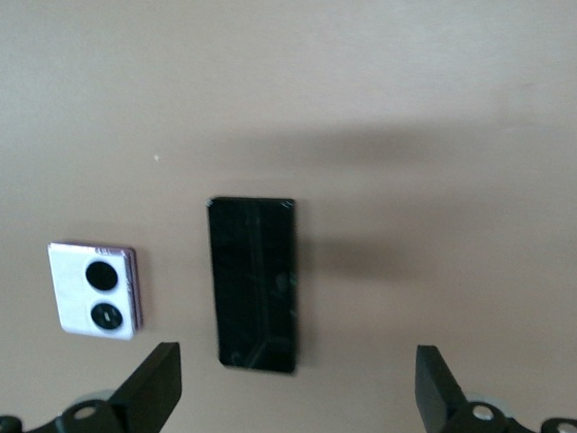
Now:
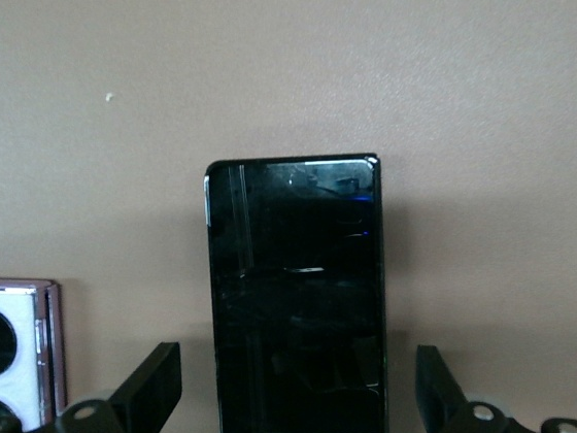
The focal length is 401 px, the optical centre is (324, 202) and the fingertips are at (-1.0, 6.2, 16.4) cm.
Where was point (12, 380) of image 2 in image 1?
[117, 295]
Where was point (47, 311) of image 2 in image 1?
[130, 265]
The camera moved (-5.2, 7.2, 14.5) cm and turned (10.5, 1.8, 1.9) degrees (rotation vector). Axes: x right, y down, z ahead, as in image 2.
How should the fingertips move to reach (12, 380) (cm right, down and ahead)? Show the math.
In image 1: (117, 295)
Lens distortion: small
Corrected for the turn = (117, 295) rotated by (-10.5, -1.8, -1.9) degrees = (91, 387)
Shift in x = 91 - 12 = 79 px
Pixels from centre = 91 - 324 = -233 px
Depth = (focal length · move right - pixels from centre · move ahead) / shift = (401 · (-5.2) - (-233) · 14.5) / 79 = (-2085.2 - (-3378.5)) / 79 = 1293.3 / 79 = 16.4 cm
Right of the camera = (x - centre x) · depth / focal length = (12 - 324) · 16.4 / 401 = -12.8 cm
Down from the camera = (y - centre y) · depth / focal length = (380 - 202) · 16.4 / 401 = 7.3 cm
Offset = (right, down, depth) - fingertips = (-12.8, 7.3, 16.4) - (-1.0, 6.2, 16.4) = (-11.8, 1.1, 0.0) cm
Between the fingers? no
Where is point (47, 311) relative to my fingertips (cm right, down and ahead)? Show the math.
In image 1: (130, 265)
Lens distortion: small
Corrected for the turn = (130, 265) rotated by (-10.5, -1.8, -1.9) degrees = (108, 352)
Shift in x = 108 - 47 = 61 px
Pixels from centre = 108 - 324 = -216 px
Depth = (focal length · move right - pixels from centre · move ahead) / shift = (401 · (-5.2) - (-216) · 14.5) / 61 = (-2085.2 - (-3132)) / 61 = 1046.8 / 61 = 17.2 cm
Right of the camera ≈ -12.0 cm
Down from the camera ≈ 4.8 cm
Offset = (right, down, depth) - fingertips = (-12.0, 4.8, 17.2) - (-1.0, 6.2, 16.4) = (-11.0, -1.4, 0.8) cm
Between the fingers? no
